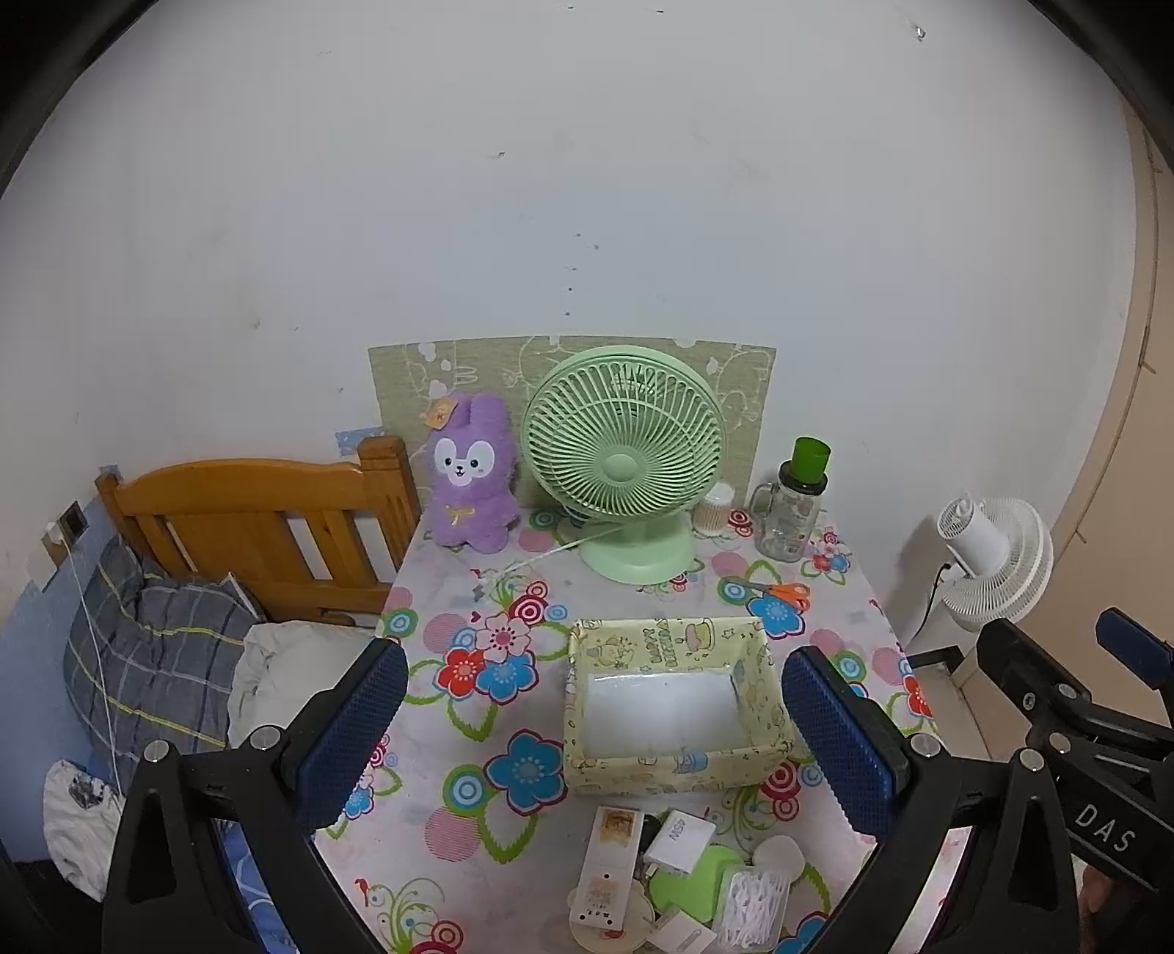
> Taking the green desk fan at 621,428 as reference, does the green round lid at 808,459 lie to the right or left of it in the picture?
right
> Looking from the yellow-green patterned box at 605,647 in the image, is the green desk fan at 621,428 up or down?
up
> Keeping the green round lid at 808,459 where it is, which way must the yellow-green patterned box at 605,647 be moved to reach it, right or left?
right
> For the green round lid at 808,459 to reach the yellow-green patterned box at 605,647, which vertical direction in the image does it need to move?
down
